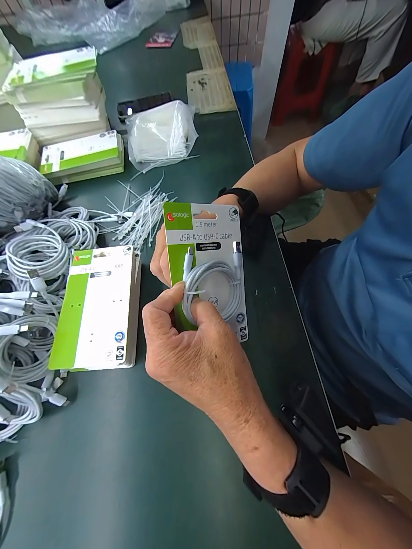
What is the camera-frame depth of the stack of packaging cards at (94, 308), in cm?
30.1
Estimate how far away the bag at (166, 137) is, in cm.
47.9
